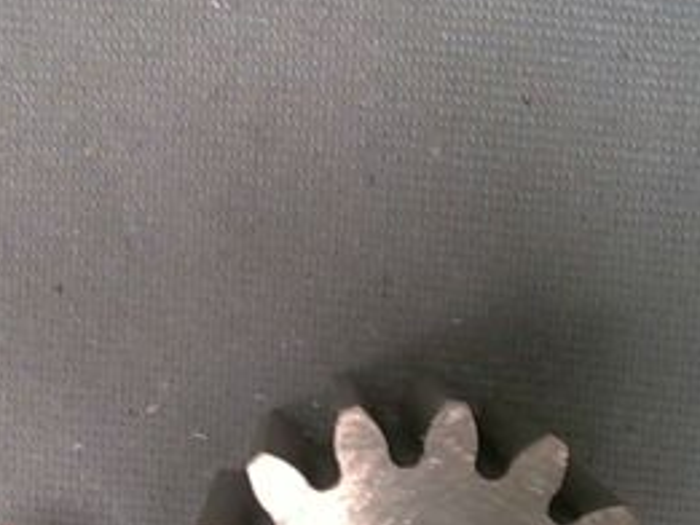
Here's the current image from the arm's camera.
### Distance of point <400, 76> from the lens in centimetres? Number only.
10.6

### Point <374, 242> is how far from the camera in centimetres? Number only.
10.6

### Give me the depth of point <162, 129>. [centimetres] Number only.
10.4

### So how far away from us is point <269, 400> in this picture in centimetres? Number only.
10.5

### Find the depth of point <374, 312>. [centimetres] Number only.
10.6

